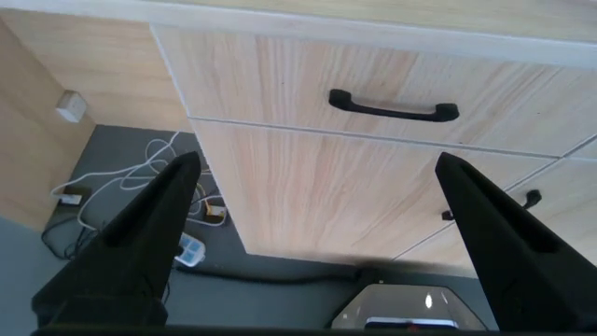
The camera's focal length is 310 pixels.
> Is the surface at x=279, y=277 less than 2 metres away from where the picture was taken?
yes
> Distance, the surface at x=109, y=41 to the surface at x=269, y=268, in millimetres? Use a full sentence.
The surface at x=109, y=41 and the surface at x=269, y=268 are 782 millimetres apart.
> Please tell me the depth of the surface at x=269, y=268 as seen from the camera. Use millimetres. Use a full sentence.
The depth of the surface at x=269, y=268 is 992 millimetres.
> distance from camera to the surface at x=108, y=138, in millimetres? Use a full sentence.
In camera coordinates, the surface at x=108, y=138 has a depth of 1125 millimetres.
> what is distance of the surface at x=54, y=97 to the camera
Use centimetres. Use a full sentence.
The depth of the surface at x=54, y=97 is 96.3 centimetres.
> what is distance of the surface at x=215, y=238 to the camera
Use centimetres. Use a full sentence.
Measured from the camera, the surface at x=215, y=238 is 101.5 centimetres away.
